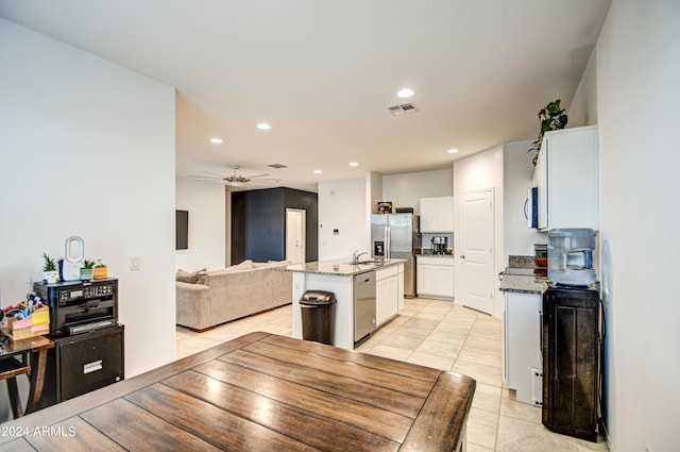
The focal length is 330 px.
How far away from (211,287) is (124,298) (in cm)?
193

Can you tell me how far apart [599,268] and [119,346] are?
3385mm

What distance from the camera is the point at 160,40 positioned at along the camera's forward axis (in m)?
2.30

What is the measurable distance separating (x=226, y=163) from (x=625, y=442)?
20.7 ft

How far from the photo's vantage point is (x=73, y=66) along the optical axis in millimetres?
2381

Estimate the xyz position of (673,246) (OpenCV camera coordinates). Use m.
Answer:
(1.23, 0.07, 1.21)

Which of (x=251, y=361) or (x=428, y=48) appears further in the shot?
(x=428, y=48)

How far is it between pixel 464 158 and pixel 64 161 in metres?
5.63

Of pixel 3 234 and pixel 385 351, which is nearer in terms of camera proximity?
pixel 3 234

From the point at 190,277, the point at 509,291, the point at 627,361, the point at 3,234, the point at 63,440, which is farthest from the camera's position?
the point at 190,277

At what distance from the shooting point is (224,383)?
1.19 meters

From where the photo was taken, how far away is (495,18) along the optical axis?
208 centimetres

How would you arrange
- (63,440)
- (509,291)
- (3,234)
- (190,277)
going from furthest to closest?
(190,277) > (509,291) > (3,234) > (63,440)

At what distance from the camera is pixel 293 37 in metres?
2.27

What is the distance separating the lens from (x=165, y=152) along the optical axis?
2.92 metres

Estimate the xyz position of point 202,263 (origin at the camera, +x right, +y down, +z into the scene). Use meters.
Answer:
(-3.35, 0.91, 7.95)

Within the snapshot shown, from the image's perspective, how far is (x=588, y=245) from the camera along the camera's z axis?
7.97ft

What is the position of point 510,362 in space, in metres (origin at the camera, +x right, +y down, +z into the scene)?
(1.43, 1.14, 2.74)

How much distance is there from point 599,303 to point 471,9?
6.67 ft

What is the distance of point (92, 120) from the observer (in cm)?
247

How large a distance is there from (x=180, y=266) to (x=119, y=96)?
5.76 meters

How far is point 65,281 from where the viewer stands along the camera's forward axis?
2.09m

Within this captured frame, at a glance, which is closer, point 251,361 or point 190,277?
point 251,361
